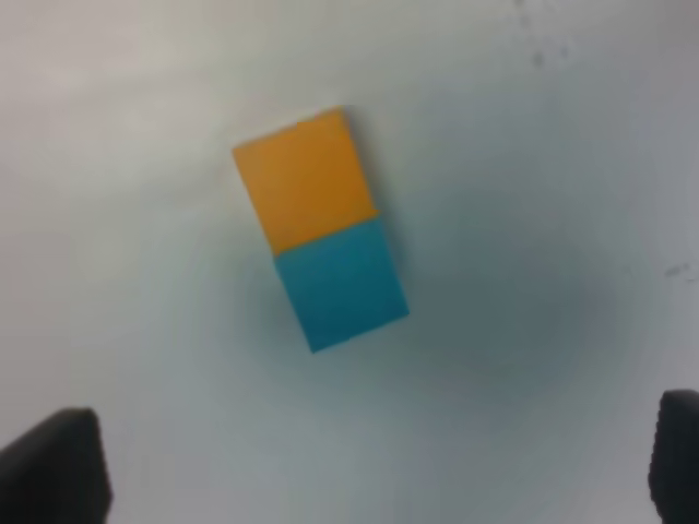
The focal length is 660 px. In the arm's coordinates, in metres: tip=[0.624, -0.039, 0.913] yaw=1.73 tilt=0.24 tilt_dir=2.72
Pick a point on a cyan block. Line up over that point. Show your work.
Cyan block: at (314, 272)
Going straight down, the gripper lands at: (300, 271)
Error right in the picture ≈ 0.005 m
Error up in the picture ≈ 0.000 m
Picture right, in the arm's axes = (cos(yaw), sin(yaw)) = (cos(1.73), sin(1.73)) = (-0.159, 0.987)
Picture up, in the arm's axes = (-sin(yaw), cos(yaw)) = (-0.987, -0.159)
Move = error right × picture right + error up × picture up = 0.005 × (-0.159, 0.987) + 0.000 × (-0.987, -0.159) = (-0.001, 0.005) m
Goal = tip + move = (0.624, -0.039) + (-0.001, 0.005) = (0.623, -0.034) m
Distance to move = √((-0.001)² + 0.005²) = 0.005 m
Lined up to begin with (within 0.02 m)? 0.005 < 0.02, so yes
